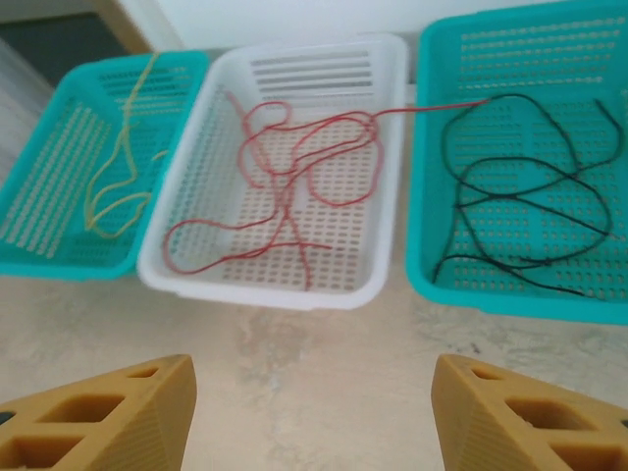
* **depth at the spot at (63,52):** 227.4 cm
* **measured depth of the white basket at pixel (388,245):** 34.9 cm
* **the white basket at pixel (388,245) to the spot at (88,398) straight line:** 29.9 cm
